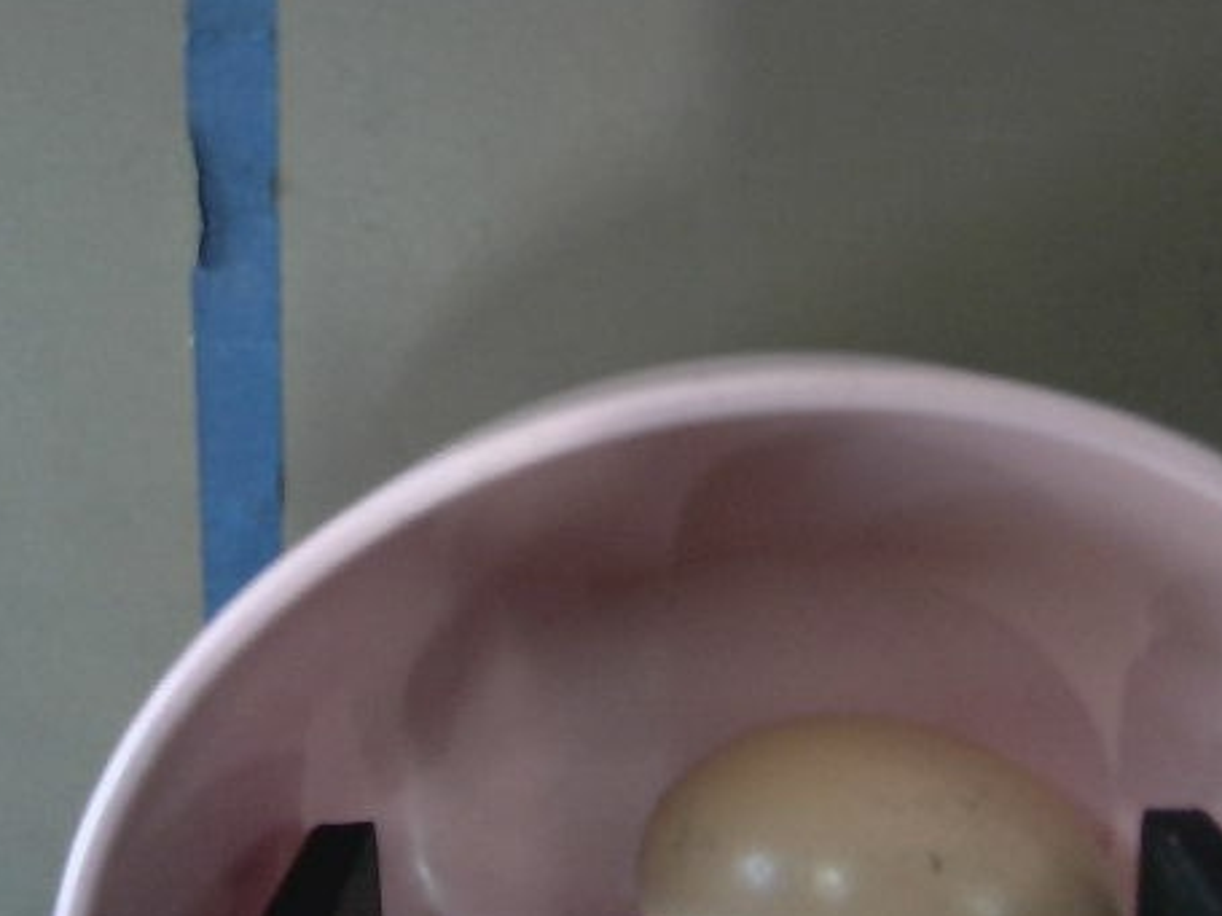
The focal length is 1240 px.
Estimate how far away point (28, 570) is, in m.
0.156
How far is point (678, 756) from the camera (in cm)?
16.2
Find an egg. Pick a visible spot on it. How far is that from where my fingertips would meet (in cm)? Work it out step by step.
Where the fingertips would meet: at (747, 845), depth ≈ 16.0 cm
Egg: at (855, 877), depth ≈ 13.9 cm
Ahead = object depth − fingertip depth = 13.9 − 16.0 = -2.1 cm
Right of the fingertips ≈ 1.0 cm
Down from the fingertips ≈ -0.4 cm
Distance = √(ahead² + right² + down²) = √((-2.1)² + 1.0² + (-0.4)²) = 2.4 cm
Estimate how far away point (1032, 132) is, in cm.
14.5
